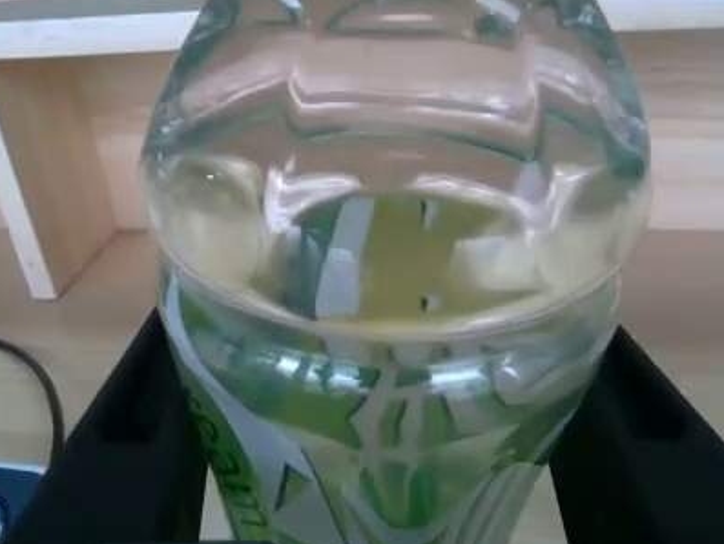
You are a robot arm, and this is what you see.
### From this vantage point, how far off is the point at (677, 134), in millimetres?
About 359 millimetres.

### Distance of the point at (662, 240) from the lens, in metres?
About 0.376 metres.

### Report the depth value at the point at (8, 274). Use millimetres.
About 365 millimetres.

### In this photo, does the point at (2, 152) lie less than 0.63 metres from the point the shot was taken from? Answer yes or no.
Yes.

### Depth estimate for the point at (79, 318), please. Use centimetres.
About 31.8 centimetres.

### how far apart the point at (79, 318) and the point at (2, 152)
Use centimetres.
About 9.9 centimetres.

